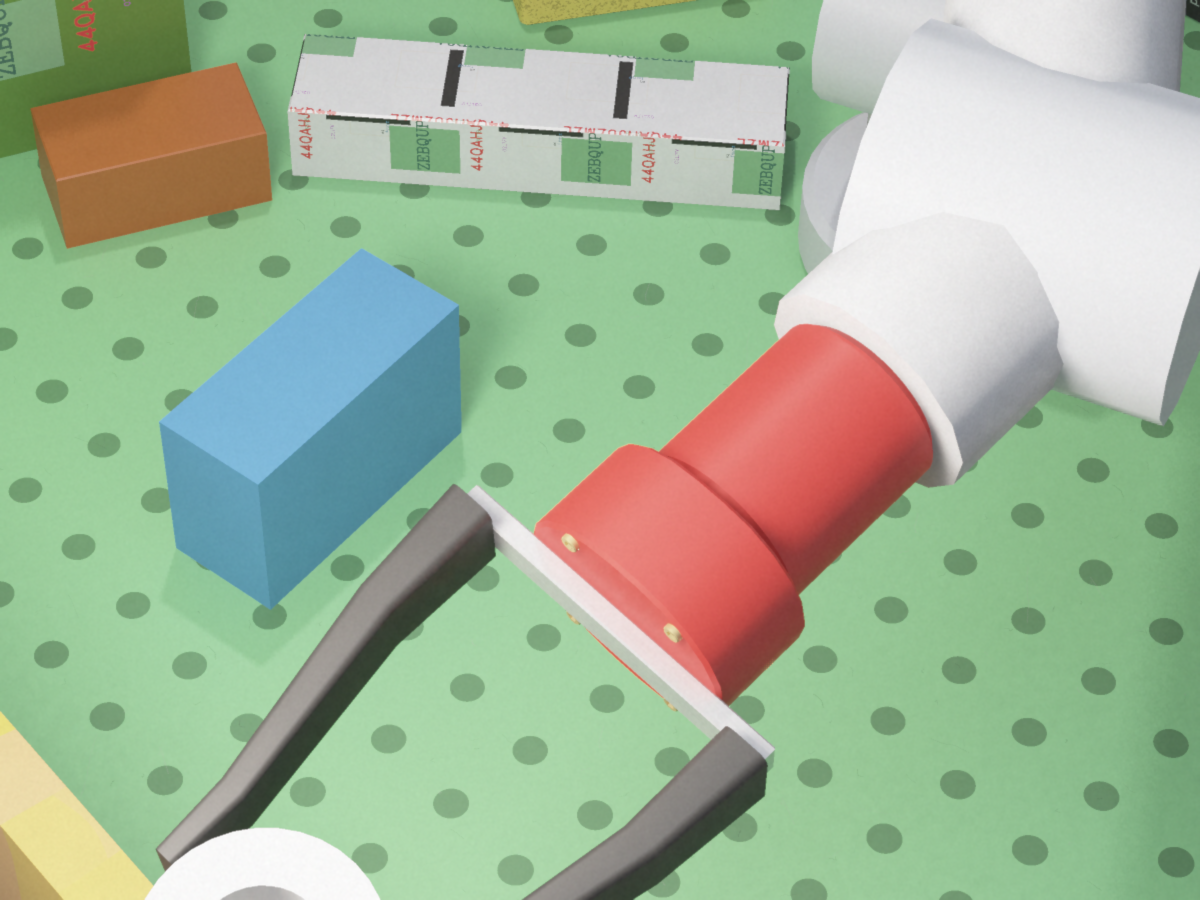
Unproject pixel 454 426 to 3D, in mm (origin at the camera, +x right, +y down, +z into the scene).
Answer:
(-55, -9, 1168)

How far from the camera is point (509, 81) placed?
1250mm

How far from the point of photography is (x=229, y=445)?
1.08m

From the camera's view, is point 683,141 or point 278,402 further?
point 683,141

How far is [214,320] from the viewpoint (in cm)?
121.1

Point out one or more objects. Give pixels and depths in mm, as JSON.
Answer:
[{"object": "box", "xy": [539, 121], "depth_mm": 1235}]

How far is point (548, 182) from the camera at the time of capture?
125.5 cm

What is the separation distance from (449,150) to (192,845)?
562 mm

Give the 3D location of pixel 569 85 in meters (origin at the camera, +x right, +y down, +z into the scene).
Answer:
(-0.012, -0.146, 1.249)

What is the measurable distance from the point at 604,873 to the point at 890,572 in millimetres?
431

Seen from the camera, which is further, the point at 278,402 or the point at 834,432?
the point at 278,402

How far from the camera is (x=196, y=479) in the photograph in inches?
43.01

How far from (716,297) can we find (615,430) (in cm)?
8.1

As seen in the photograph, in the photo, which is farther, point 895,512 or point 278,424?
point 895,512

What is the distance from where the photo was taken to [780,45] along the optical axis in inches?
52.04

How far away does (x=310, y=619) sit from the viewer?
3.662 feet

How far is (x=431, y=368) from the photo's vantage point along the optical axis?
113.0 cm

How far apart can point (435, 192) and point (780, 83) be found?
146mm
